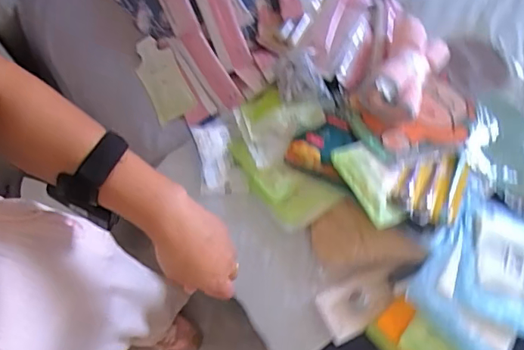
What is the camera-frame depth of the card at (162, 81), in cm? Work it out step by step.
Opposite edges: (144, 38), (181, 118)
Real size across the line of sight: about 16.0 cm
Apparent size = sqrt((181 - 144)^2 + (118 - 38)^2) = 88 px
Focal length: about 500 px
Depth = focal length * real size / apparent size = 500 * 16.0 / 88 = 90.9 cm
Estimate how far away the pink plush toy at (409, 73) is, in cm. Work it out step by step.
Opposite edges: (418, 19), (370, 114)
Real size across the line of sight: about 18.1 cm
Apparent size = sqrt((418 - 370)^2 + (114 - 19)^2) = 106 px
Depth = focal length * real size / apparent size = 500 * 18.1 / 106 = 85.4 cm
